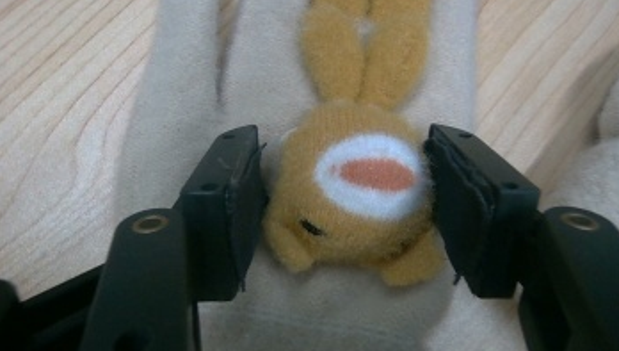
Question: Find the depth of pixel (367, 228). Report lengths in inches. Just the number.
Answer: 3.3

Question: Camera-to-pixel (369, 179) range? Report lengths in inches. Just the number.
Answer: 3.3

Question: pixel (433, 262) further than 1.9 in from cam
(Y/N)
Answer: Y

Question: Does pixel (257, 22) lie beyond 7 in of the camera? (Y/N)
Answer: N

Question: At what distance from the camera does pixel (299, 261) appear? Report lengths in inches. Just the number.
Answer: 3.5

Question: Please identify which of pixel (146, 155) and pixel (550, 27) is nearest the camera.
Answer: pixel (146, 155)

